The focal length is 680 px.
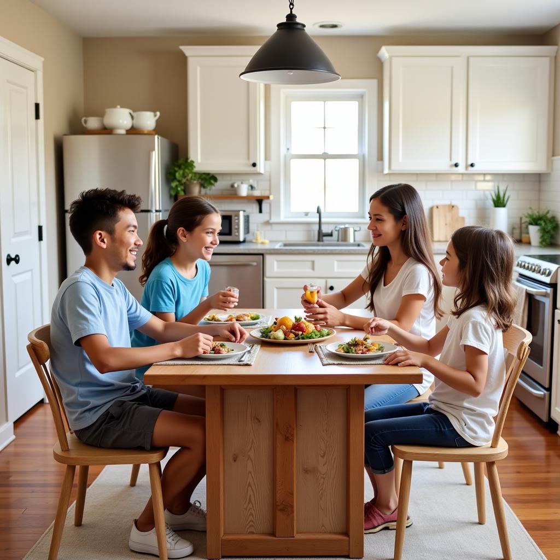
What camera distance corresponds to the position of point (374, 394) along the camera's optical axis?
101 inches

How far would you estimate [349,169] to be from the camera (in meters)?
5.50

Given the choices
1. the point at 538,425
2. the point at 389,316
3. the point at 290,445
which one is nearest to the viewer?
the point at 290,445

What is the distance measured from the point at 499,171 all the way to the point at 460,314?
3.11 meters

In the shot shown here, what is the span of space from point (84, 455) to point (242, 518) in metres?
0.58

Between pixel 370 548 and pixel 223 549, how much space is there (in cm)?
51

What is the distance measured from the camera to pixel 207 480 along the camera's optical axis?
7.39 ft

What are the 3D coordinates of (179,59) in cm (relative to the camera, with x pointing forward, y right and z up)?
(529, -79, 173)

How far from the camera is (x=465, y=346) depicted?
2141mm

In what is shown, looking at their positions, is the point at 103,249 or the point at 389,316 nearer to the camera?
the point at 103,249

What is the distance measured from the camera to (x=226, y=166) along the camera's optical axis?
507 centimetres

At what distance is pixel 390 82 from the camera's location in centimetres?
495

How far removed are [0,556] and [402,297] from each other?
1727 mm

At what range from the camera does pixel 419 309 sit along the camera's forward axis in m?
2.60

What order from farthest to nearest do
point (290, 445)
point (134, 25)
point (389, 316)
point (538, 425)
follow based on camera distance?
point (134, 25)
point (538, 425)
point (389, 316)
point (290, 445)

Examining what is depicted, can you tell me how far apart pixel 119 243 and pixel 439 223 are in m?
3.58

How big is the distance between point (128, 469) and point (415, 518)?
4.36 feet

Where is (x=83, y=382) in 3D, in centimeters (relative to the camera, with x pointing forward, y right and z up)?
(218, -63, -33)

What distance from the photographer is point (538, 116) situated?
4.93 m

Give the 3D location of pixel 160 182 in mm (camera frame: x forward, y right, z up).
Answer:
(4820, -853, 693)

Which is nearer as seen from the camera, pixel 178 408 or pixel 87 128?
pixel 178 408

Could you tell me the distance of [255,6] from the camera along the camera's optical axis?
439cm

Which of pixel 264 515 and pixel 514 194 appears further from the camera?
pixel 514 194
